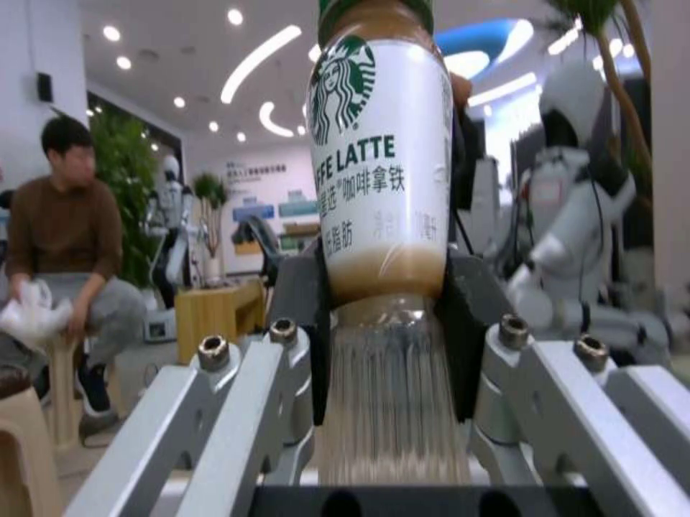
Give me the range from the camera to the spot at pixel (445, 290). 0.11 m
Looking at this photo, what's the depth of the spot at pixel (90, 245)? 1.75 m
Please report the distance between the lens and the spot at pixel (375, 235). 0.11 m
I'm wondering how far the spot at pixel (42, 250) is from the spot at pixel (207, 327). 0.82 m
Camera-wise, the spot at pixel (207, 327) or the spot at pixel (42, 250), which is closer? the spot at pixel (42, 250)
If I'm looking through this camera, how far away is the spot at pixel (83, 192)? 1.73 m
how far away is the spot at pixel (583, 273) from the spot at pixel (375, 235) 1.03 m
